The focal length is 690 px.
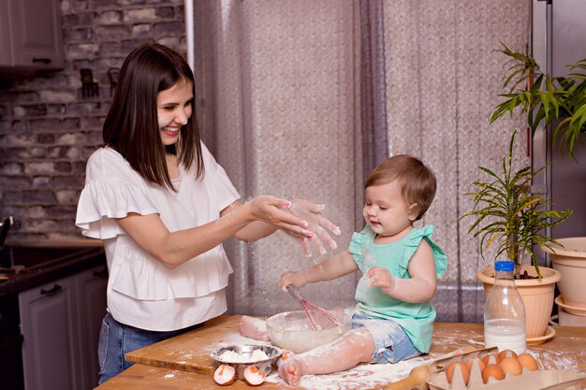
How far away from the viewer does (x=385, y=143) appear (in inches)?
113

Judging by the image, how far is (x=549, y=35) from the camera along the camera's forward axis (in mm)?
2328

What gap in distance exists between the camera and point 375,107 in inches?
113

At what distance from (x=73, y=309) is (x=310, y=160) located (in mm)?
1191

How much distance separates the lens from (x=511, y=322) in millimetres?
1559

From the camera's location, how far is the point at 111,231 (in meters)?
1.77

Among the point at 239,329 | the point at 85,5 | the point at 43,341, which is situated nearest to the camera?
the point at 239,329

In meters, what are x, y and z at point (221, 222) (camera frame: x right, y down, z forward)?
(-0.17, 0.06, 1.64)

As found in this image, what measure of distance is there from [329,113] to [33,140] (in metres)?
1.51

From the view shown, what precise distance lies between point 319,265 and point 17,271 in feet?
4.68

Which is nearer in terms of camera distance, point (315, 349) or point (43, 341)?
point (315, 349)

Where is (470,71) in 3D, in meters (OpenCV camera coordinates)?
(0.73, -0.51, 2.81)

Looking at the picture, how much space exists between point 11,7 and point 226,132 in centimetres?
108

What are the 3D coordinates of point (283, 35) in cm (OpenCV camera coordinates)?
(-4, -70, 298)

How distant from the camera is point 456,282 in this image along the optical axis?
113 inches

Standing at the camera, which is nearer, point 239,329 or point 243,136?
point 239,329

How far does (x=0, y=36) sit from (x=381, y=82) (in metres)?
1.62

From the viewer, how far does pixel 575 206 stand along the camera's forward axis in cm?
233

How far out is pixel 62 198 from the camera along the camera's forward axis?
3.38 metres

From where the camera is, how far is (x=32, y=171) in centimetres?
341

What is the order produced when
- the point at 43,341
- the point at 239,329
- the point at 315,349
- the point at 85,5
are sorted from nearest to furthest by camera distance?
the point at 315,349, the point at 239,329, the point at 43,341, the point at 85,5

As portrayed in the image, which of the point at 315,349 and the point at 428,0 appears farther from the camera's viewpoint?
the point at 428,0

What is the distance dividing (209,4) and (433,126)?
111 cm
